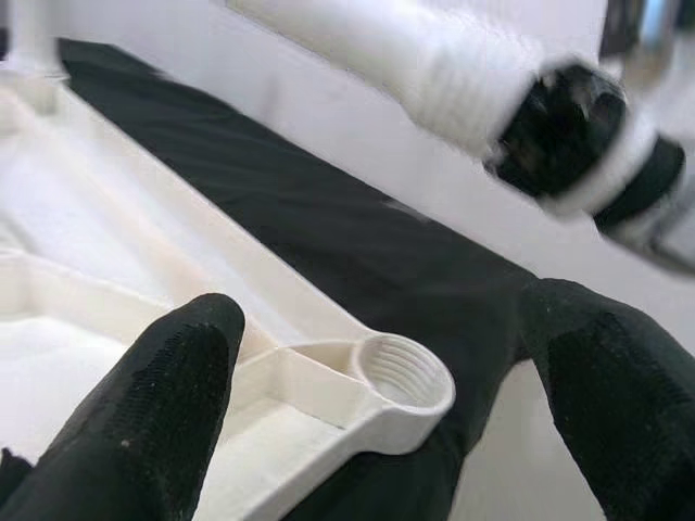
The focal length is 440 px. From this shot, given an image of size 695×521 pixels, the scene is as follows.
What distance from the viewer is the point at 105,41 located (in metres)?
0.89

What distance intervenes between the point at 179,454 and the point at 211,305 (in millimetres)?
32

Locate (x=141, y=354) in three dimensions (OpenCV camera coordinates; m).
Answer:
(-0.034, 0.016, 0.072)

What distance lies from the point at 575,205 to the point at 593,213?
11mm

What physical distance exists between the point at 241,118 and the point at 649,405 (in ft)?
2.76

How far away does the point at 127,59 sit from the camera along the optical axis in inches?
33.28

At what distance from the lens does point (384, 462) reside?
228 millimetres

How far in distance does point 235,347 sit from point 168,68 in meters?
0.93

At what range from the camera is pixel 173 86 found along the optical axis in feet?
2.73

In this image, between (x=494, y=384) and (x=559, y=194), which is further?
(x=494, y=384)

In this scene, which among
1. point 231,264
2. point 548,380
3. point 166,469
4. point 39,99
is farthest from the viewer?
point 39,99

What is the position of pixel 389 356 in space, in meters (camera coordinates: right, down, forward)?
(0.022, 0.055, 0.250)

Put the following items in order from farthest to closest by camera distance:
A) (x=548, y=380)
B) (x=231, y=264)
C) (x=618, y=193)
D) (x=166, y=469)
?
(x=231, y=264) > (x=618, y=193) > (x=548, y=380) > (x=166, y=469)

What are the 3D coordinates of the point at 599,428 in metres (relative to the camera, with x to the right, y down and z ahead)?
(0.042, 0.028, 0.073)

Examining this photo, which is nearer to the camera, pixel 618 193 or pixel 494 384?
pixel 618 193

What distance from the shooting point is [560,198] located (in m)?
0.21

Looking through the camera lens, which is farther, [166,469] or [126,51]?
[126,51]

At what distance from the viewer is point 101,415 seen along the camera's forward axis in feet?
0.20

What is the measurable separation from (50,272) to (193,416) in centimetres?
20.0

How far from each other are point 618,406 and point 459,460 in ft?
0.70

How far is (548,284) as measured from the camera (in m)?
0.10

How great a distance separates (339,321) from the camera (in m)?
0.26

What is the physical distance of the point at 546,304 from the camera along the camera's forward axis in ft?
0.30
